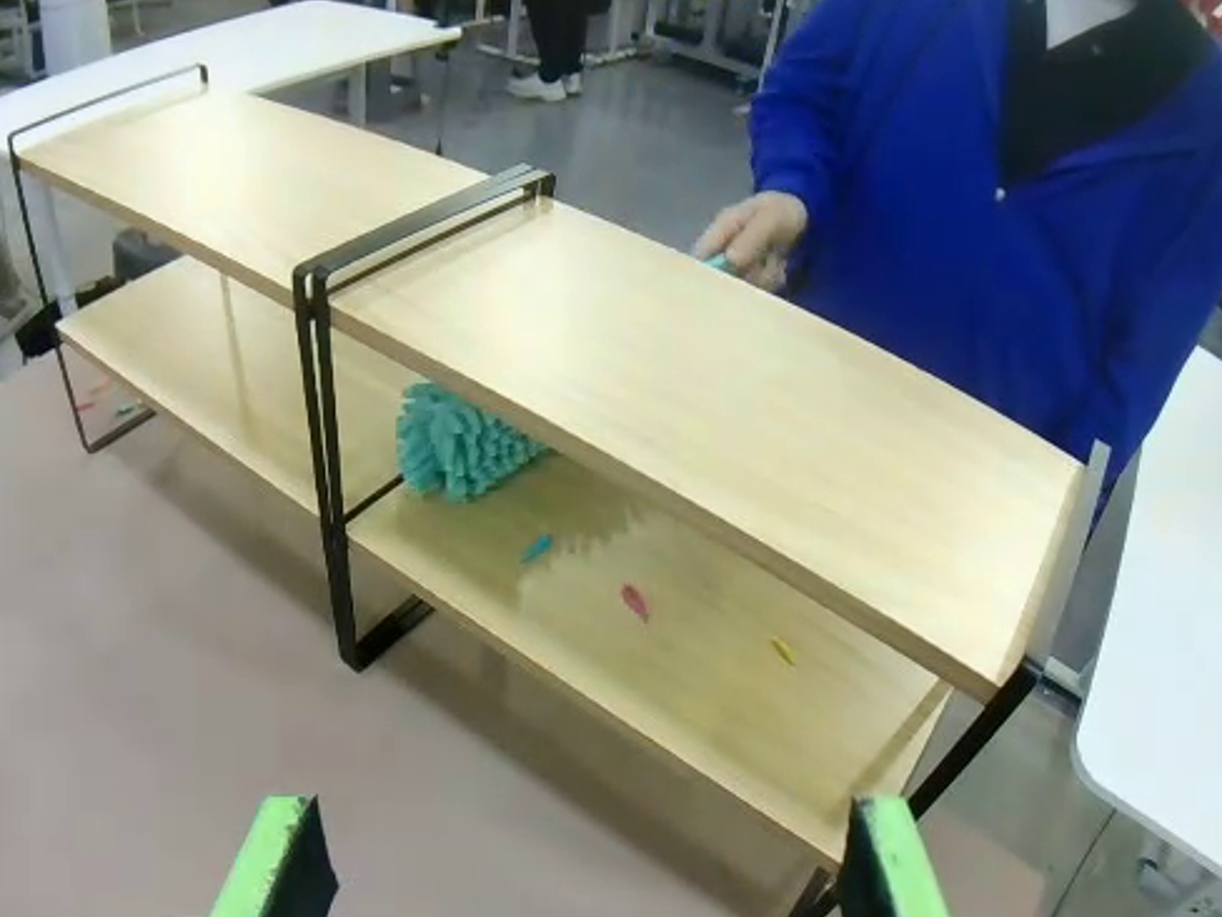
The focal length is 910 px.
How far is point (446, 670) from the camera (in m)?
0.736
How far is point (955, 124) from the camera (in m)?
0.621
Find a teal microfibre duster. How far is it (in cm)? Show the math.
Position in the image: (459, 449)
Opposite edges: (400, 422), (502, 479)
Apparent size = √((502 - 400)² + (479 - 422)²) = 117 px
Physical size ≈ 8.4 cm
Depth = focal length · physical size / apparent size = 910 · 8.4 / 117 = 65.3 cm
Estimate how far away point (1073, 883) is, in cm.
145.5
